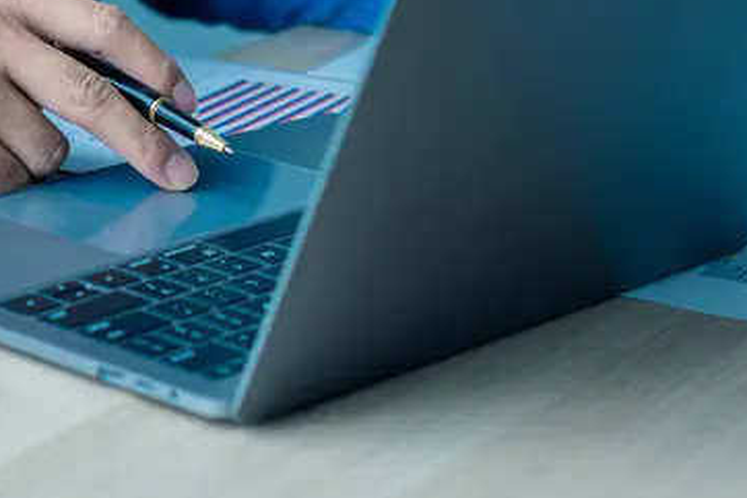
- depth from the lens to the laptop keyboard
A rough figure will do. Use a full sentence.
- Seen from the camera, the laptop keyboard lies at a depth of 1132 mm.
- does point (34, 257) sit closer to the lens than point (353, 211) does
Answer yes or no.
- No
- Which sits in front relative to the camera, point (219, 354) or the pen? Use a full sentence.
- Comparing how far point (219, 354) and the pen are from the camera, the nearer is point (219, 354).
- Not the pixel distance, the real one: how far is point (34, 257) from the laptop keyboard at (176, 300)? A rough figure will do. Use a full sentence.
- Between point (34, 257) and the laptop keyboard at (176, 300), the distance is 103 mm.
